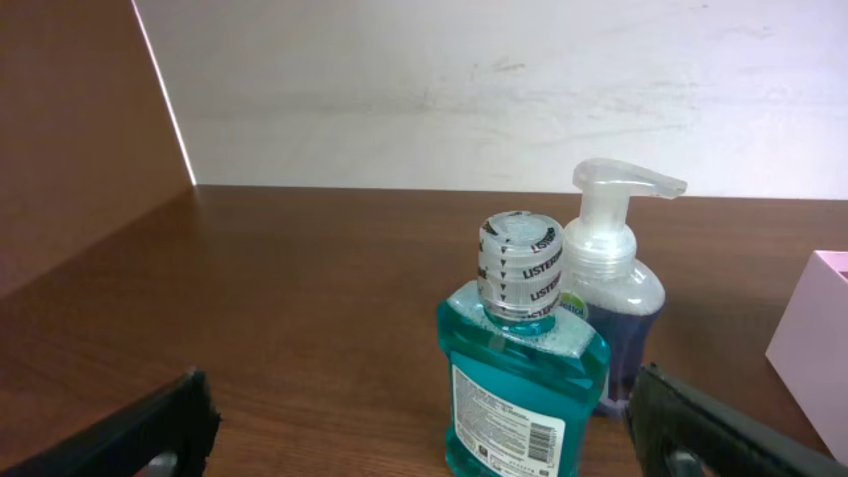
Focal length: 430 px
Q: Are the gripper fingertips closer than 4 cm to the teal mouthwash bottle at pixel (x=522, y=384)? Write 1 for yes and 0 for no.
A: 0
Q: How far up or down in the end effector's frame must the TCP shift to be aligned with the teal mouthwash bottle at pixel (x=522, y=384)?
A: down: 5.6 cm
